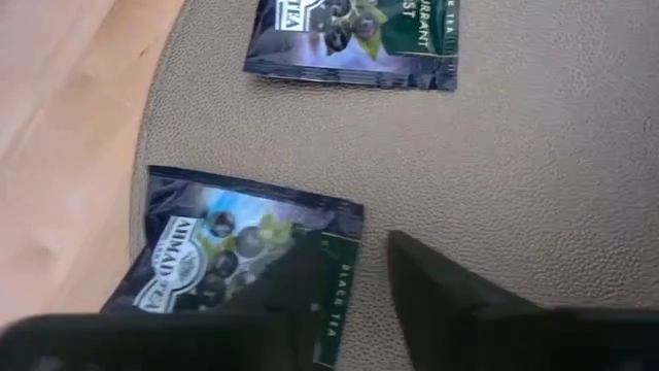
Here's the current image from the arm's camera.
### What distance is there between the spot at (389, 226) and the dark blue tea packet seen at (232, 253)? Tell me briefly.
They're about 5.3 centimetres apart.

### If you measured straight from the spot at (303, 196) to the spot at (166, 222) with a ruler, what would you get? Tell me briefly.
4.6 centimetres or so.

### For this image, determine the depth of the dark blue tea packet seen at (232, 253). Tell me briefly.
Depth: 10.8 centimetres.

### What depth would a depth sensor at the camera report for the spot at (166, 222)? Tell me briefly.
Estimated at 11.0 centimetres.

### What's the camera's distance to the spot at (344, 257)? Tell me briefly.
10.6 centimetres.

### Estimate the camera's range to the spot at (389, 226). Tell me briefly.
Looks like 11.4 centimetres.

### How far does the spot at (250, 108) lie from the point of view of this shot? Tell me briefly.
The depth is 12.6 centimetres.

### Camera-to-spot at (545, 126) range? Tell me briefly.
It's 11.5 centimetres away.

